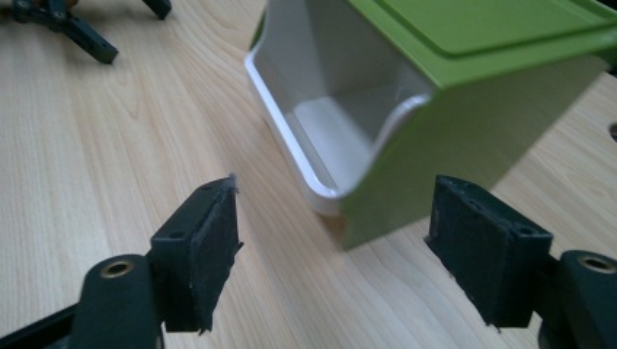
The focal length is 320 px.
- real distance pixel x=240, y=153 to pixel x=430, y=258: 15.9 centimetres
- deeper object, pixel x=240, y=153 vs pixel x=248, y=47: Pixel x=248, y=47
- pixel x=504, y=122 ↔ pixel x=437, y=309 distance: 11.4 centimetres
- range to pixel x=319, y=85: 27.5 centimetres
- distance from camera to pixel x=430, y=258: 21.0 centimetres
- spatial distance pixel x=248, y=47 to pixel x=396, y=191: 25.6 centimetres
- distance from camera to pixel x=396, y=191: 16.7 centimetres
- pixel x=437, y=309 camera distance: 19.0 centimetres
